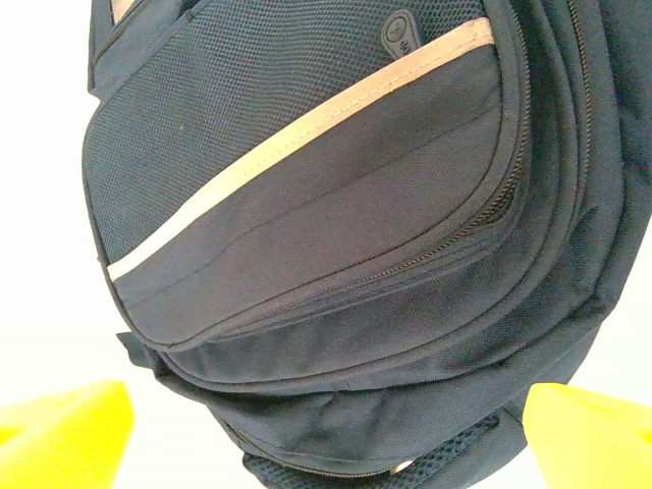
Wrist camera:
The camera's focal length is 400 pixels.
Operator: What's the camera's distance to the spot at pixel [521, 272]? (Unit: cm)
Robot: Approx. 14.3 cm
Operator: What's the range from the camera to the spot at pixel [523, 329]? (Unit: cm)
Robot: Approx. 15.2 cm
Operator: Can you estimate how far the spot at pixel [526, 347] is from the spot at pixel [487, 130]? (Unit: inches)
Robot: Approx. 3.3 in
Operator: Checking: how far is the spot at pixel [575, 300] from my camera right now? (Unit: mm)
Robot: Approx. 145 mm
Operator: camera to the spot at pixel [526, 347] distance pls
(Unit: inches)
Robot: Approx. 6.0 in
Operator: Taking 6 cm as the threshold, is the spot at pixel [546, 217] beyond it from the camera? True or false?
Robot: True
